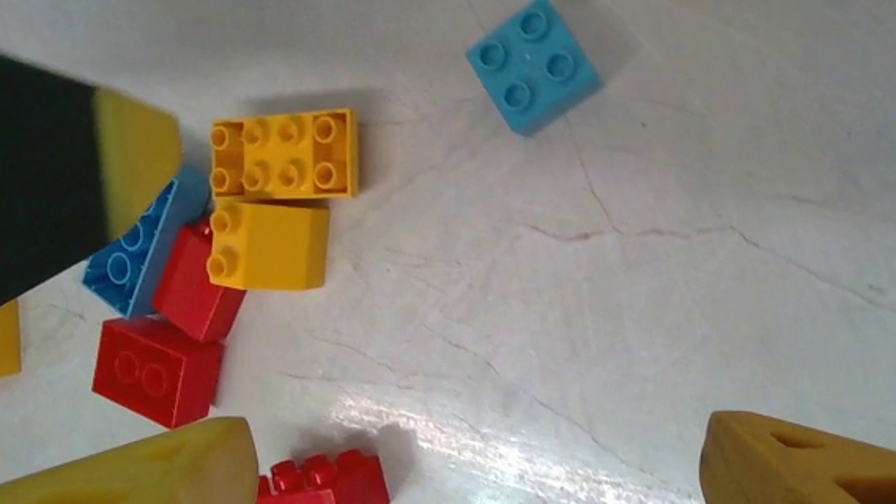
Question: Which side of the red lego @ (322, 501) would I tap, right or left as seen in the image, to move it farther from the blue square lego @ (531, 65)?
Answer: right

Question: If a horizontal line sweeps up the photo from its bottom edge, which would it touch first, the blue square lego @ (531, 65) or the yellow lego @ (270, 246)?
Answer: the yellow lego

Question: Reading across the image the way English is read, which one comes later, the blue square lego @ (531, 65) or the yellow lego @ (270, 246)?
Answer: the blue square lego

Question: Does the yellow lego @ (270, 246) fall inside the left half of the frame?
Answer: yes

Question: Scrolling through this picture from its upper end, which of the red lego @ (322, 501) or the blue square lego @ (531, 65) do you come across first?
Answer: the blue square lego

